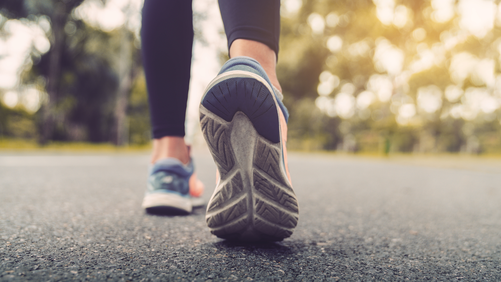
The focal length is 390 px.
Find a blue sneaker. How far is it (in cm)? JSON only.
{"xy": [248, 156], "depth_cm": 48.2}
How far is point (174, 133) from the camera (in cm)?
73.3
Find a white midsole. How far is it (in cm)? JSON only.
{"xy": [167, 201], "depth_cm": 69.6}
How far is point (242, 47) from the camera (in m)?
0.56
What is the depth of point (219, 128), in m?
0.48
